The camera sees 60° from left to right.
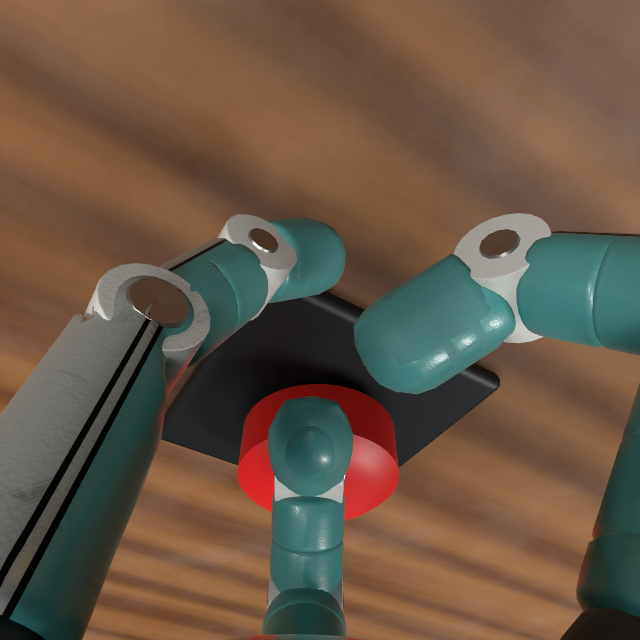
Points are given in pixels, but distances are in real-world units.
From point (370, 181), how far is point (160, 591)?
0.985 feet

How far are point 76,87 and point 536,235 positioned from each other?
118mm

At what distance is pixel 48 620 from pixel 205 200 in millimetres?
126

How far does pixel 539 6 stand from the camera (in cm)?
12.6

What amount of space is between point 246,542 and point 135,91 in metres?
0.239

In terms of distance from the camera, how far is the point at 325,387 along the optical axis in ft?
0.612

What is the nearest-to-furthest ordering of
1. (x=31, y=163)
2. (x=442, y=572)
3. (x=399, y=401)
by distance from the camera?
(x=31, y=163), (x=399, y=401), (x=442, y=572)

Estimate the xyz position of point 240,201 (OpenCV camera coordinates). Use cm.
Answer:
(-2.3, -3.4, 16.0)

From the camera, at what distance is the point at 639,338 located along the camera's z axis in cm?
7.5

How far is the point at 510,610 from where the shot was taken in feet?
1.170

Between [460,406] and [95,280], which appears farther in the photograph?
[460,406]

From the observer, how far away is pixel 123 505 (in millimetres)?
64

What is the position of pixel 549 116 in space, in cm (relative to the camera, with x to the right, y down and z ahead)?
(6.0, -5.3, 14.3)

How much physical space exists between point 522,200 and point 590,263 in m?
0.087

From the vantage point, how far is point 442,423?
0.216 m

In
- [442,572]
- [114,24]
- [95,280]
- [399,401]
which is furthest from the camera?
[442,572]

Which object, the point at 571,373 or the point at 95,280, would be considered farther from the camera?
the point at 571,373

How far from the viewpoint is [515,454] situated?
243mm

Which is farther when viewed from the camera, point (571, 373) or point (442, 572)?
point (442, 572)

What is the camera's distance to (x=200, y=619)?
14.60 inches

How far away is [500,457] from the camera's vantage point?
0.244 m

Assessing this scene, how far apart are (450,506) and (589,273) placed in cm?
21.9

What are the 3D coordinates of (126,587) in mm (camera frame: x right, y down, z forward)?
(-118, 164, 338)
